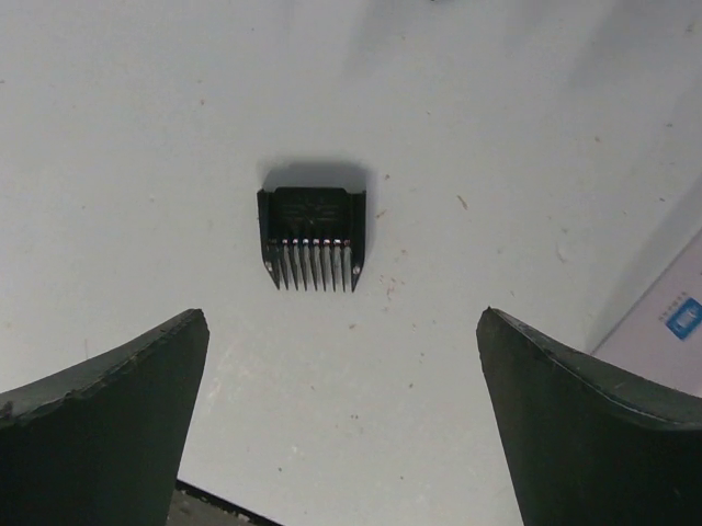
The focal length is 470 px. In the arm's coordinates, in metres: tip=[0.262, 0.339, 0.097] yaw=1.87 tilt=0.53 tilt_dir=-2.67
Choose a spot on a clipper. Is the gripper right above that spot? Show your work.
Clipper: at (312, 218)
Going straight down, the gripper lands at: (360, 242)
Offset right in the picture ~ -0.021 m
Offset up in the picture ~ 0.014 m
Picture right, in the arm's axes = (cos(yaw), sin(yaw)) = (cos(1.87), sin(1.87)) = (-0.295, 0.956)
Picture up, in the arm's axes = (-sin(yaw), cos(yaw)) = (-0.956, -0.295)
Move = offset right * picture right + offset up * picture up = -0.021 * (-0.295, 0.956) + 0.014 * (-0.956, -0.295) = (-0.007, -0.024) m
Goal = tip + move = (0.262, 0.339) + (-0.007, -0.024) = (0.255, 0.315) m
Length of the move = sqrt((-0.007)**2 + (-0.024)**2) = 0.025 m
Lined up (within 0.02 m)? 0.025 >= 0.02, so no
